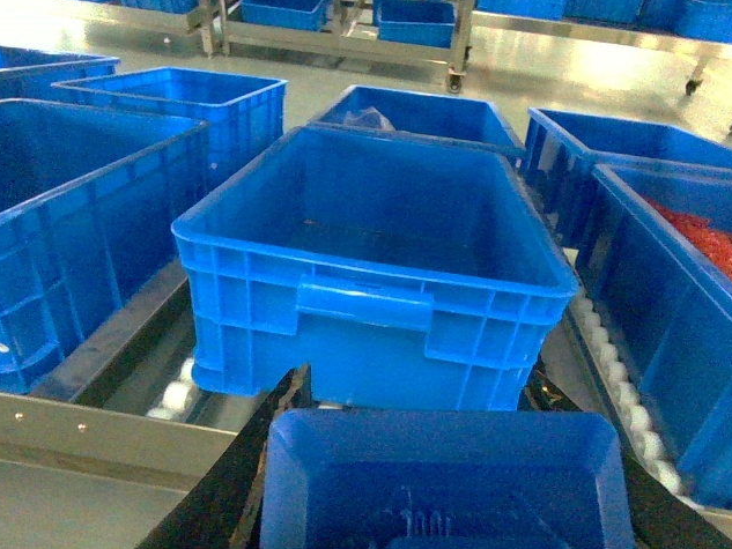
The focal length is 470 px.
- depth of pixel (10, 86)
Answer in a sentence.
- Looking through the camera, pixel (10, 86) is about 905 mm away.
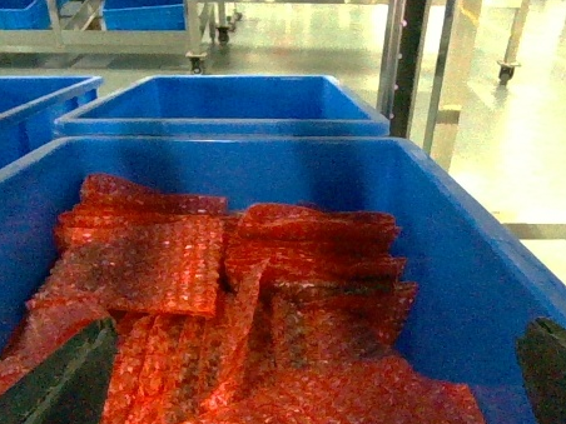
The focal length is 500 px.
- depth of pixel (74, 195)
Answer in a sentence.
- Looking through the camera, pixel (74, 195) is about 479 mm away.
